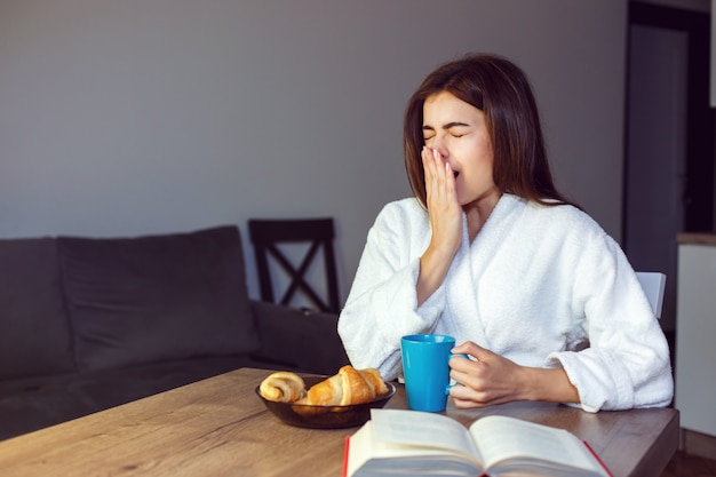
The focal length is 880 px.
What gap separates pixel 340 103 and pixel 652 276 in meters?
2.46

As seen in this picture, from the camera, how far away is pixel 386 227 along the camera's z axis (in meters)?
1.70

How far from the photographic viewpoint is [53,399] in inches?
96.2

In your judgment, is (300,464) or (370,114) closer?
(300,464)

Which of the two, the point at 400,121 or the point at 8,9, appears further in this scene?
the point at 400,121

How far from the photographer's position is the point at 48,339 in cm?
273

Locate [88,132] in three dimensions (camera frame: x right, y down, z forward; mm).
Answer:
(-969, -383, 3152)

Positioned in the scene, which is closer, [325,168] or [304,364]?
[304,364]

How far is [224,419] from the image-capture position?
1.23m

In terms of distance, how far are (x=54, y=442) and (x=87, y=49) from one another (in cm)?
228

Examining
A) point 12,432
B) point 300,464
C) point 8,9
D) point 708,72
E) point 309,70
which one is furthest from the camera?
point 708,72

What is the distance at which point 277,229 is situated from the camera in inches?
142

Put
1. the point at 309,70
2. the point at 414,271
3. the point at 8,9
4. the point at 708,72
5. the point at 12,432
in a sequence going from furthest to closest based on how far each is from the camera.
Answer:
the point at 708,72
the point at 309,70
the point at 8,9
the point at 12,432
the point at 414,271

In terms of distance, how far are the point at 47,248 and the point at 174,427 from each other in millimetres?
1830

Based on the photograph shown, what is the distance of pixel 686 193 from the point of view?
5.62 meters

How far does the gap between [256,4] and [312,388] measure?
2661 millimetres

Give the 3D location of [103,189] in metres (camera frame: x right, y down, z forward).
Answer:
(-0.93, -0.18, 3.20)

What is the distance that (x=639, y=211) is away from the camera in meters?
5.49

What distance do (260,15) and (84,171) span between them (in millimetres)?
980

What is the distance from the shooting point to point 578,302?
4.93ft

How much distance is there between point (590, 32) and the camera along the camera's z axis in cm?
503

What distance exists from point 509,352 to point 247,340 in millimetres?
1661

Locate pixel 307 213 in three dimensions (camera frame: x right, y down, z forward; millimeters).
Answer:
(-219, -108, 3762)
